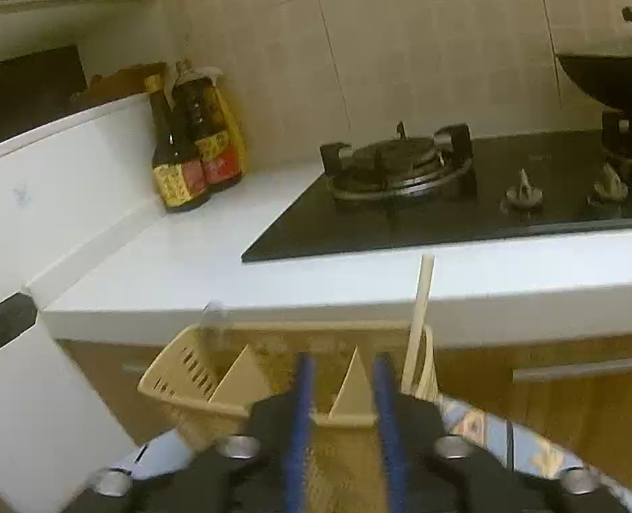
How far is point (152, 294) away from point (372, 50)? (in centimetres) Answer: Around 62.8 cm.
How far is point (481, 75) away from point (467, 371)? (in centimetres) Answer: Around 62.3 cm.
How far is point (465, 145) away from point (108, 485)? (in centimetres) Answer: Around 58.9 cm.
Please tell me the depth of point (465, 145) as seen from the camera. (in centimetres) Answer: Around 55.6 cm.
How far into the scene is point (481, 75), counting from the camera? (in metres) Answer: Around 0.720 m.
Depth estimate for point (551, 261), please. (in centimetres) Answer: Around 30.5 cm.
